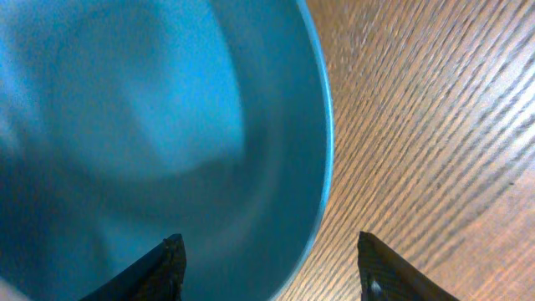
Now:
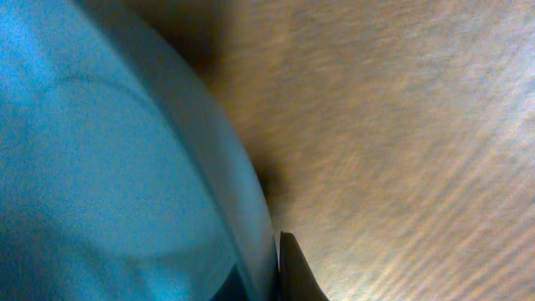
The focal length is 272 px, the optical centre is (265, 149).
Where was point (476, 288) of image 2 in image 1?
[387, 211]
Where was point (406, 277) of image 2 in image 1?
[342, 209]
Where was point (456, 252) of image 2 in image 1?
[372, 185]
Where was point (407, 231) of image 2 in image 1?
[340, 173]
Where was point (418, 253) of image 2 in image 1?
[348, 190]
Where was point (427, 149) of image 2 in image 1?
[348, 112]
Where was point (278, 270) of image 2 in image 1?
on the gripper
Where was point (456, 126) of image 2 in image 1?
[364, 95]
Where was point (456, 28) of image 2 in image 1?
[358, 32]
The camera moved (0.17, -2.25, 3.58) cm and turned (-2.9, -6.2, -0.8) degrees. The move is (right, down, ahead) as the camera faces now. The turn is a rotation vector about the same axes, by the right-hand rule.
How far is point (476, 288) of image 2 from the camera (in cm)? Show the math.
Match in image 1: (387, 211)
Lens distortion: small
With the camera's turn undone = (387, 211) rotated by (2.9, 6.2, 0.8) degrees = (422, 202)
Disparity in y = 202 - 288 = -86 px
Pixels from centre = 202 - 149 = 53 px
Depth = (focal length * move down - pixels from centre * move ahead) / disparity = (272 * (-2.25) - 53 * 3.58) / (-86) = (-612 - 189.74) / (-86) = -801.74 / (-86) = 9.3 cm
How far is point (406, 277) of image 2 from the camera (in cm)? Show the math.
Match in image 1: (342, 209)
Lens distortion: small
With the camera's turn undone = (342, 209) rotated by (2.9, 6.2, 0.8) degrees = (373, 198)
Disparity in y = 198 - 277 = -79 px
Pixels from centre = 198 - 149 = 49 px
Depth = (focal length * move down - pixels from centre * move ahead) / disparity = (272 * (-2.25) - 49 * 3.58) / (-79) = (-612 - 175.42) / (-79) = -787.42 / (-79) = 10.0 cm
